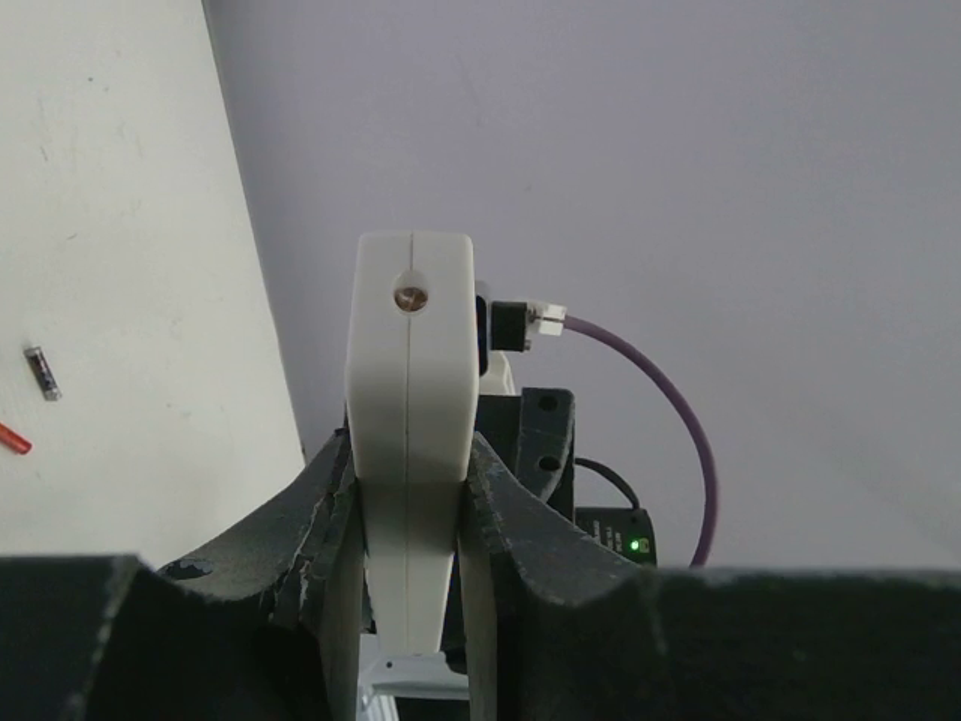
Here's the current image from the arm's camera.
Query: Relative to the dark grey battery at <42, 373>, does the remote belong to the foreground or the background of the shot?
Result: The foreground
Query: If a visual-servo error is the remote's pixel position minus the dark grey battery at <42, 373>'s, does the x part of that error point left or right?
Result: Right
Query: To shift a digital zoom from framing the dark grey battery at <42, 373> to framing the remote, which horizontal direction must the view pan in the image, right or left?
Result: Right
